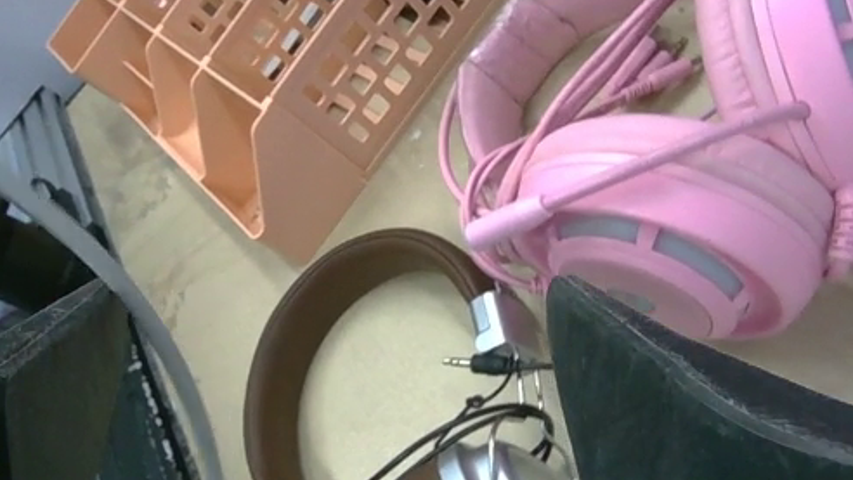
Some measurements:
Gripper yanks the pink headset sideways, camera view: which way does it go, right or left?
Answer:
left
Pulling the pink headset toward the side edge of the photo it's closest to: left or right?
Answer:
right
